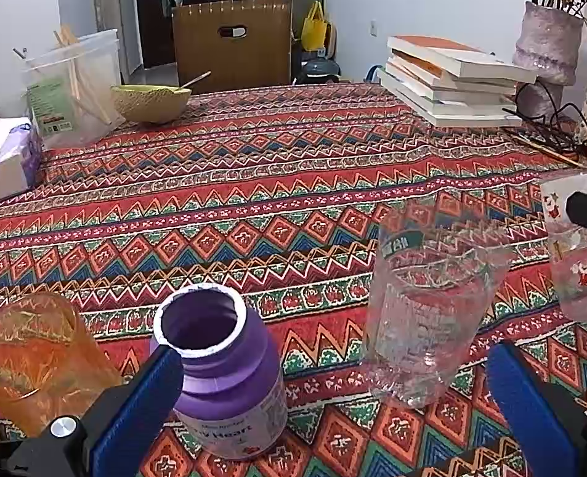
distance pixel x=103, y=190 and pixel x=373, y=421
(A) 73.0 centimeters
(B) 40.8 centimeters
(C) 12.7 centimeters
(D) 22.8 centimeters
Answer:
(B) 40.8 centimeters
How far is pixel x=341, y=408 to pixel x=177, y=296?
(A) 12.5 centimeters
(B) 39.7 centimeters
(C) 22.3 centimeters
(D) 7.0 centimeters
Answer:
(A) 12.5 centimeters
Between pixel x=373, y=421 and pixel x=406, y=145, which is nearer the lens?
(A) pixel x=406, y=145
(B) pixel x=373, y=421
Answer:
(B) pixel x=373, y=421
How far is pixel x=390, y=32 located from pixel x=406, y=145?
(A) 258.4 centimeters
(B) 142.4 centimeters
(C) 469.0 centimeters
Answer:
(B) 142.4 centimeters
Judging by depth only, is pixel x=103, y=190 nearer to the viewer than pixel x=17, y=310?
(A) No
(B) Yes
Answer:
(A) No
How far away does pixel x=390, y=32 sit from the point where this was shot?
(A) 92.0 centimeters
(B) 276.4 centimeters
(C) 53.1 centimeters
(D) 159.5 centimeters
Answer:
(D) 159.5 centimeters
